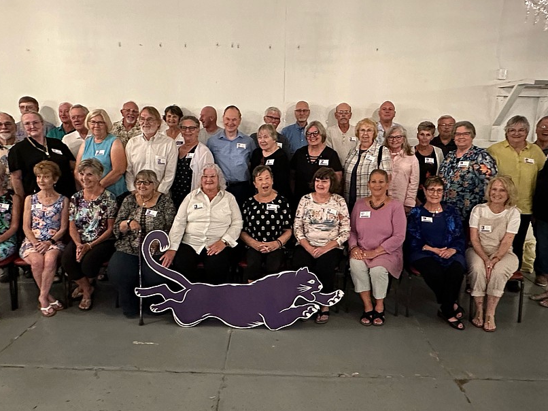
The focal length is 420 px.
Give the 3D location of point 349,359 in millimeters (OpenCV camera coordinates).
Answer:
(471, 966, 2599)

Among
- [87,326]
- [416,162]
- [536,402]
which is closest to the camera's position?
[536,402]

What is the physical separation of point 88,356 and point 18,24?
13.8 feet

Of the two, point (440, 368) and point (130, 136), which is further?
point (130, 136)

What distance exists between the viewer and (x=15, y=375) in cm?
240

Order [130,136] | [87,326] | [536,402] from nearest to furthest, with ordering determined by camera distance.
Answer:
[536,402] < [87,326] < [130,136]

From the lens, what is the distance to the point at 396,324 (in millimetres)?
3121

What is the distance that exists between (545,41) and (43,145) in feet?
18.0

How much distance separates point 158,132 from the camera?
3.74 m

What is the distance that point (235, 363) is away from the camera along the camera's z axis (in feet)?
8.32

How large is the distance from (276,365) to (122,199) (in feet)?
6.41

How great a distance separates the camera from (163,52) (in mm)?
4902

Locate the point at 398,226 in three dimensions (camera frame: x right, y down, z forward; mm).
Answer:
(941, 163, 3154)

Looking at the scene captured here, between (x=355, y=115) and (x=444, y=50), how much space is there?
126cm

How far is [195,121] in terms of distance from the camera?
3733 mm

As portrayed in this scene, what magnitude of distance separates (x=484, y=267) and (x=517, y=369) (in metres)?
0.78

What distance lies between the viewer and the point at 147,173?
317 centimetres

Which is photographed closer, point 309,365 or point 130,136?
point 309,365

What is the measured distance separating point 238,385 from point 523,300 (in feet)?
9.03

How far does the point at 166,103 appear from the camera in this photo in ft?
16.5

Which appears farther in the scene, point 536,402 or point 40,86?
point 40,86

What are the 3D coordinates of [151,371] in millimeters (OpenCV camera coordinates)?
(-715, 974, 2441)

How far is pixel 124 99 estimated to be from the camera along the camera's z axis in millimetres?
5034
